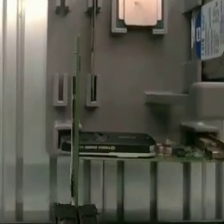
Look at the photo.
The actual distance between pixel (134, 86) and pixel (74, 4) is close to 11.9 cm.
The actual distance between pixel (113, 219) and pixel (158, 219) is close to 5.4 cm.
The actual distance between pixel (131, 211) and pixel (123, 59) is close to 18.1 cm.
